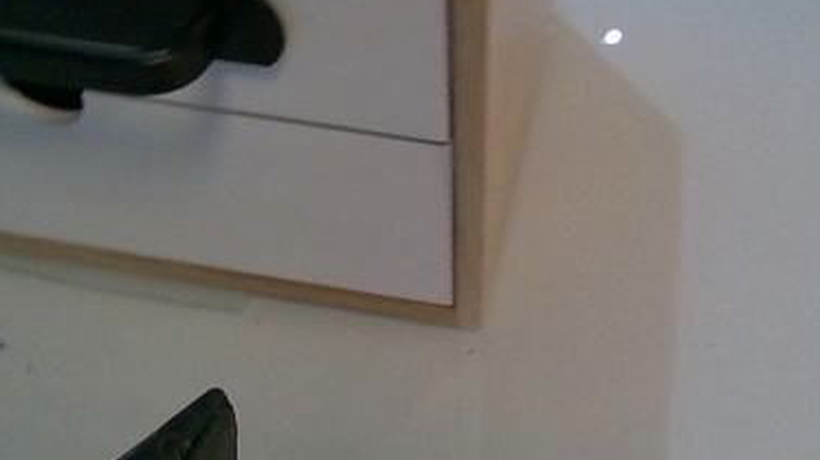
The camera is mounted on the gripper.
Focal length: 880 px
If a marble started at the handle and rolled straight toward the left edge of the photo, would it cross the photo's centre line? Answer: no
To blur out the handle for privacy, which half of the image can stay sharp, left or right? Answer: right
